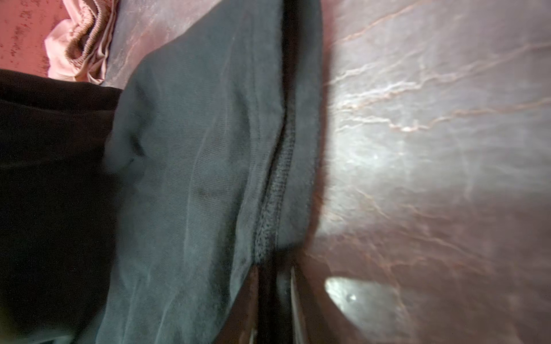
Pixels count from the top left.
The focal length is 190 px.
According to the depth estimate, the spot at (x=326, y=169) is 94 millimetres from the camera.
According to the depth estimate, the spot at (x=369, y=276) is 79 millimetres from the camera.
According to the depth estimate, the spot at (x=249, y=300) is 70 millimetres from the camera.
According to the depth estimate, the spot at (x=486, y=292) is 61 millimetres from the camera.
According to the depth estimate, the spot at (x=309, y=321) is 62 millimetres from the camera.
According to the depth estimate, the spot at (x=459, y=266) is 65 millimetres from the camera.
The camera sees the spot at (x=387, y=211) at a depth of 78 millimetres.
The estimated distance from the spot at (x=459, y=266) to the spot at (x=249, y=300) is 73 millimetres.
